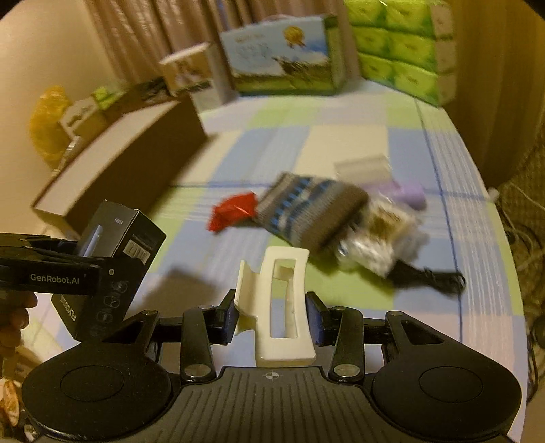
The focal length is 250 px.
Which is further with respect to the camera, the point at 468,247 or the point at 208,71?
the point at 208,71

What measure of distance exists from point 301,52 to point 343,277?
0.50m

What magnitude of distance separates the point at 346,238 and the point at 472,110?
706 millimetres

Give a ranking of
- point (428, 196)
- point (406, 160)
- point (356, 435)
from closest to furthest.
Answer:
point (356, 435) < point (428, 196) < point (406, 160)

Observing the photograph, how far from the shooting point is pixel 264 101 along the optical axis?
23.12 inches

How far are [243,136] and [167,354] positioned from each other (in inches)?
16.66

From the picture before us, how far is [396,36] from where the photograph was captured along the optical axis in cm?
38.4

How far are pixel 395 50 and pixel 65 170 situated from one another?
791mm

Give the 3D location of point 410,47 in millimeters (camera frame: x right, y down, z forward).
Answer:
(297, -403, 377)

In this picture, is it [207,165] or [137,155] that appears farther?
[207,165]

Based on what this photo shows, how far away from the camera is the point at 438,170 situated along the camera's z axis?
0.32 metres

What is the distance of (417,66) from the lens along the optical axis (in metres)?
0.40

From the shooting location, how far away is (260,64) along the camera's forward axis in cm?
53.4

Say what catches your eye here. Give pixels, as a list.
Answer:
- black cable [432,276]

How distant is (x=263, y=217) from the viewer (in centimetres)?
31.6

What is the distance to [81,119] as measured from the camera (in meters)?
1.12

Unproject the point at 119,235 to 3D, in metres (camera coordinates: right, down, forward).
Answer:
(-0.126, 0.001, 0.183)

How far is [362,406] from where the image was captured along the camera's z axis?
4.4 centimetres
